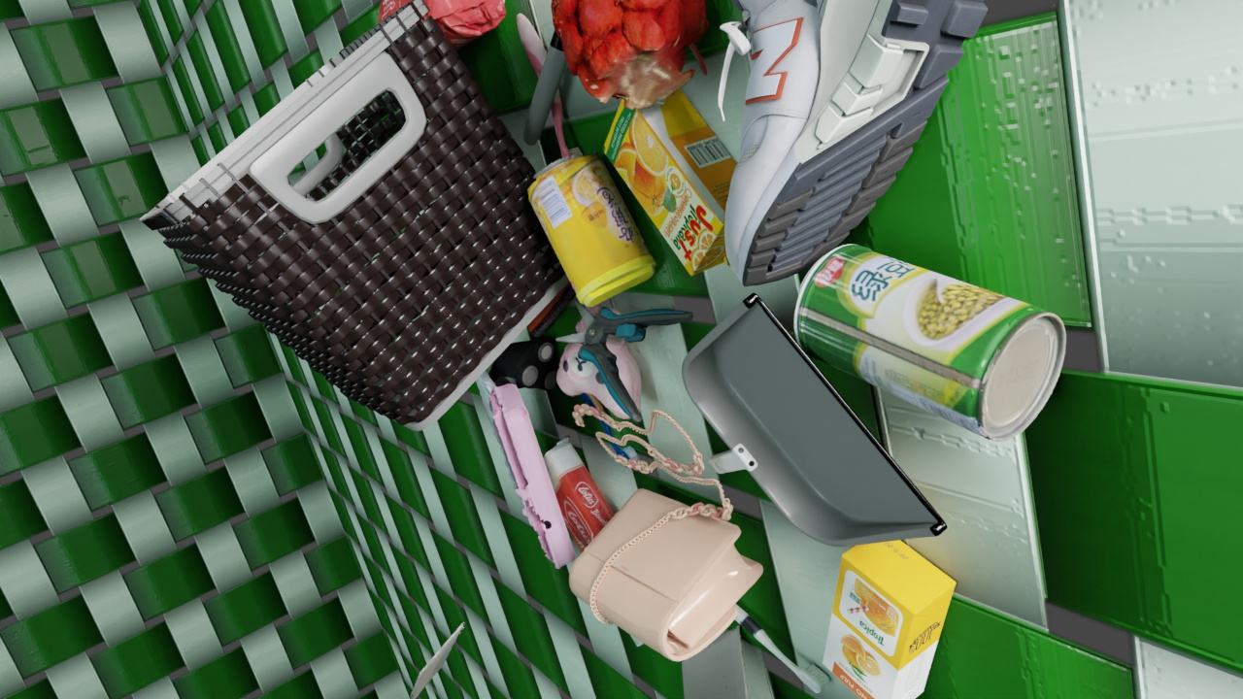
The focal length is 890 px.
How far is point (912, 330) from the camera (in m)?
0.424
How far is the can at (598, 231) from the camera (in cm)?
69.6
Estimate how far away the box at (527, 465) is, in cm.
94.0
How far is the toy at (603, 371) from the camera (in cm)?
78.4
